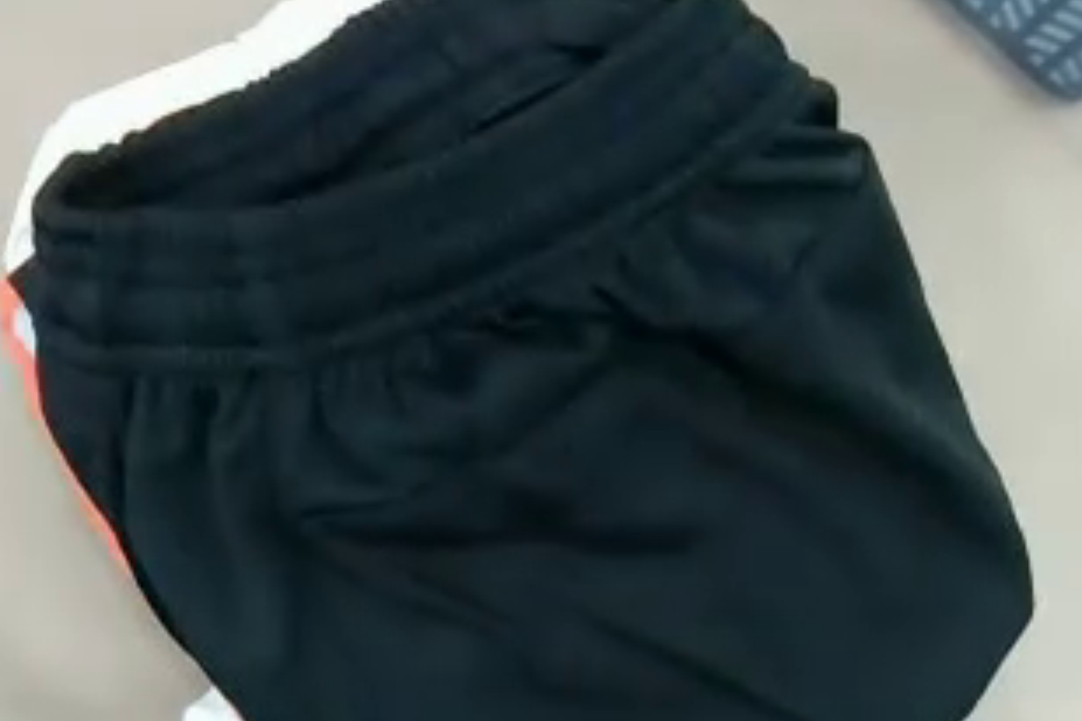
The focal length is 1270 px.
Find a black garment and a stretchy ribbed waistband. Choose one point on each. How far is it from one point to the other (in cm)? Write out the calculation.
Black garment: pixel (498, 386), depth ~ 24.9 cm
Stretchy ribbed waistband: pixel (498, 117), depth ~ 24.7 cm
Gap in the image plane ~ 5.4 cm
Depth gap = 24.9 - 24.7 = 0.2 cm
Distance = sqrt(gap in the image plane**2 + depth gap**2) = sqrt(5.4**2 + 0.2**2) = 5.4 cm
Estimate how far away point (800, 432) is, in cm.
27.0
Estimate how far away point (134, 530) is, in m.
0.26
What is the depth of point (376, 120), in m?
0.24
